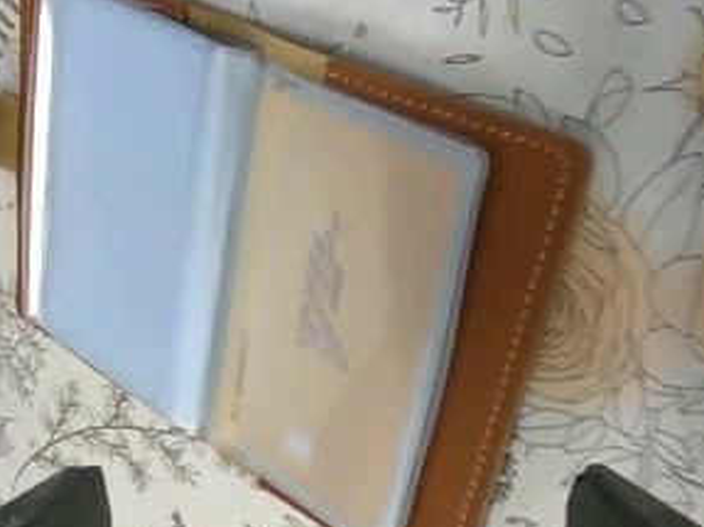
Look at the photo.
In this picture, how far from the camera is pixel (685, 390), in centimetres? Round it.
19
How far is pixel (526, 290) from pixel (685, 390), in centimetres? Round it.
3
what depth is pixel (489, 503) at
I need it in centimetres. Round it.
22
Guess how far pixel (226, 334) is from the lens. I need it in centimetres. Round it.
25
